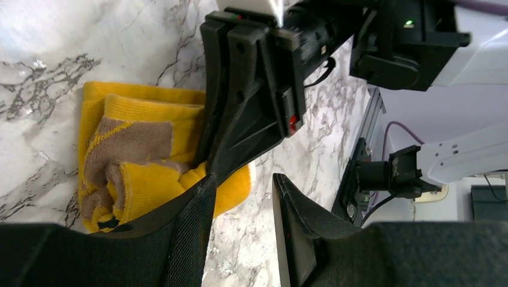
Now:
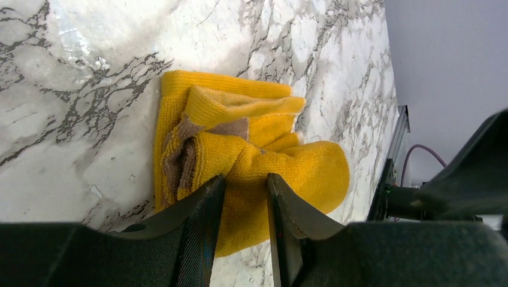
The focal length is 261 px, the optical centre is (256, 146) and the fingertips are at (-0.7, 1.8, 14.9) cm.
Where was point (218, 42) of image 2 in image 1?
[144, 42]
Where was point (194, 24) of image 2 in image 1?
[119, 30]
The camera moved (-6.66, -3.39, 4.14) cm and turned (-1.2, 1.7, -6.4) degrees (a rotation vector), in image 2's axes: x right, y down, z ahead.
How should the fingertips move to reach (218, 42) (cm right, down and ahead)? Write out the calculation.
Match in image 1: (144, 42)
Lens distortion: small
Without the rotation = (144, 42) rotated by (1.2, -1.7, 6.4) degrees = (147, 22)
Disparity in x = 147 − 218 = -71 px
Pixels from centre = 147 − 256 = -109 px
Depth = (focal length × move right − pixels from centre × move ahead) / disparity = (261 × (-6.66) − (-109) × 4.14) / (-71) = (-1738.26 − (-451.26)) / (-71) = -1287 / (-71) = 18.1 cm
Right of the camera ≈ -2.7 cm
Down from the camera ≈ -7.4 cm
Offset = (right, down, depth) − fingertips = (-2.7, -7.4, 18.1) − (-0.7, 1.8, 14.9) = (-2.0, -9.2, 3.2) cm
Between the fingers? no
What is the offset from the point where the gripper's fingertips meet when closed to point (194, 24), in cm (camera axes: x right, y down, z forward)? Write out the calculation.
Match in image 1: (119, 30)
Lens distortion: small
Without the rotation = (119, 30) rotated by (1.2, -1.7, 6.4) degrees = (122, 6)
Disparity in x = 122 − 194 = -72 px
Pixels from centre = 122 − 256 = -134 px
Depth = (focal length × move right − pixels from centre × move ahead) / disparity = (261 × (-6.66) − (-134) × 4.14) / (-72) = (-1738.26 − (-554.76)) / (-72) = -1183.5 / (-72) = 16.4 cm
Right of the camera = (x − centre x) × depth / focal length = (194 − 256) × 16.4 / 261 = -3.9 cm
Down from the camera = (y − centre y) × depth / focal length = (24 − 146) × 16.4 / 261 = -7.7 cm
Offset = (right, down, depth) − fingertips = (-3.9, -7.7, 16.4) − (-0.7, 1.8, 14.9) = (-3.2, -9.5, 1.5) cm
Between the fingers? no
